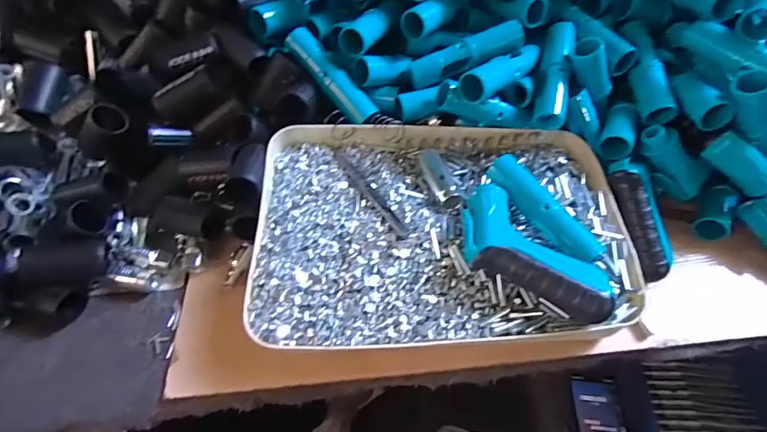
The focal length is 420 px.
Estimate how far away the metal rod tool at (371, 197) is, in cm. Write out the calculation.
Edge pixels: (332, 150), (406, 235)
Actual size parallel to the image plane ≈ 10.8 cm
Size in pixels = √((406 − 332)² + (235 − 150)²) = 113 px
Distance = focal length × actual size ÷ size in pixels = 420 × 10.8 ÷ 113 = 40.1 cm
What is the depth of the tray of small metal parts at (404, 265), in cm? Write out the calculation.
Edge pixels: (248, 275), (644, 278)
Actual size parallel to the image plane ≈ 35.4 cm
Size in pixels = √((644 − 248)² + (278 − 275)²) = 396 px
Distance = focal length × actual size ÷ size in pixels = 420 × 35.4 ÷ 396 = 37.5 cm
